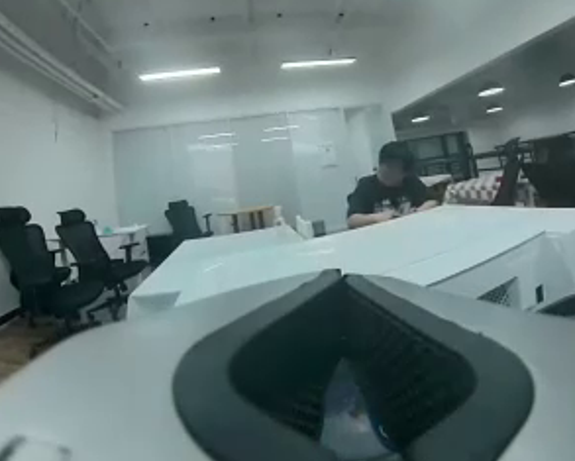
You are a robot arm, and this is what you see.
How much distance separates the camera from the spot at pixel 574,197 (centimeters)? The spot at pixel 574,197 sits about 142.1 centimeters away.
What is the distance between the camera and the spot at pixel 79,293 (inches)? It's 99.6 inches away.
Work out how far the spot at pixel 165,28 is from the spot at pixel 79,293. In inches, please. Straight line: 163.7 inches.
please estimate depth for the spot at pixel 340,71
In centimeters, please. 549.5 centimeters.
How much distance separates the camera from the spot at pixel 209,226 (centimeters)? It's roughly 542.4 centimeters from the lens.
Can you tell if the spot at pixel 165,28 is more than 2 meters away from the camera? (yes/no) Yes.
